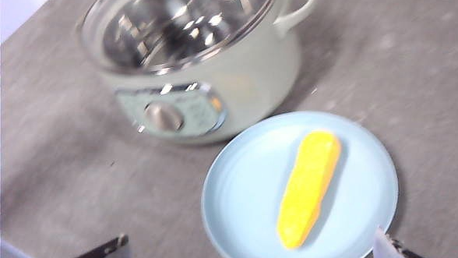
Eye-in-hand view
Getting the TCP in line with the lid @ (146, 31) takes 14.7 cm left and 8.3 cm up.
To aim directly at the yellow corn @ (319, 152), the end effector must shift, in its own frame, down.
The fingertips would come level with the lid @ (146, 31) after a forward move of 40.1 cm.
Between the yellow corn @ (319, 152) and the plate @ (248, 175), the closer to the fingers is the yellow corn.
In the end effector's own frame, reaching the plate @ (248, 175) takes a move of 0.8 cm left, 7.4 cm down and 26.6 cm forward.
